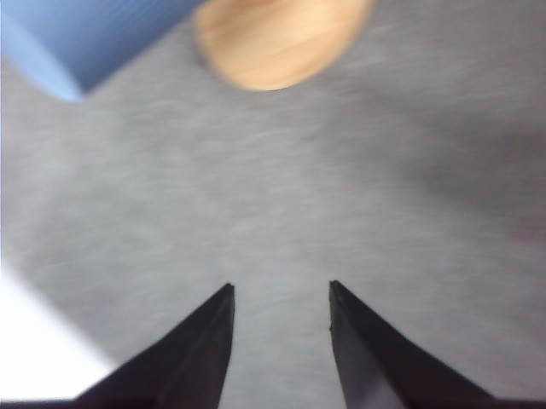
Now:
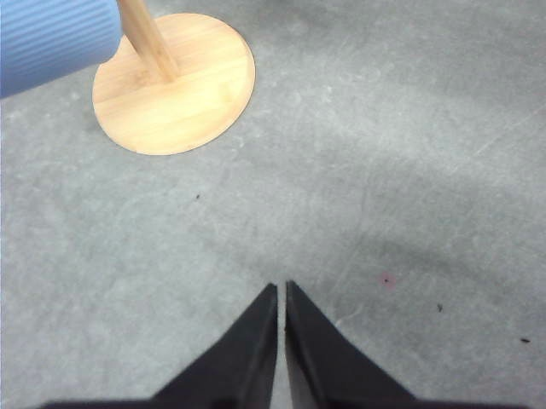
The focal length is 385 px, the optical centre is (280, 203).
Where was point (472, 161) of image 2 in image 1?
out of view
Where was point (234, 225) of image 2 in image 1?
[347, 167]
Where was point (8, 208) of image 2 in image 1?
[141, 146]
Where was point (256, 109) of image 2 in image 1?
[373, 25]
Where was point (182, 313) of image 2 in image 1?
[299, 253]
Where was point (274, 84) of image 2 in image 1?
out of view
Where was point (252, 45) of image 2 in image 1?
out of view
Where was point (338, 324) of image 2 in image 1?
[459, 278]
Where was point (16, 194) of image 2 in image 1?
[146, 132]
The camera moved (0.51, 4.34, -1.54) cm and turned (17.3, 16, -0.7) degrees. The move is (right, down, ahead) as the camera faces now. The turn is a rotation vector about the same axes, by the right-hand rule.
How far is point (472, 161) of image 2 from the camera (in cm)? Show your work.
In image 1: out of view, so can't triangulate
Depth ≈ 28.9 cm
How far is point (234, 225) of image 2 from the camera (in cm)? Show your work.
In image 1: (347, 167)
Lens distortion: small
Without the rotation = (347, 167) rotated by (-17.3, -16, 0.7) degrees = (238, 285)
Parallax in y = 285 - 225 = 60 px
Pixels from centre = 285 - 203 = 82 px
Depth = (focal length × move down - pixels from centre × move ahead) / parallax = (385 × 4.34 - 82 × (-1.54)) / 60 = (1670.9 - (-126.28)) / 60 = 1797.18 / 60 = 30.0 cm
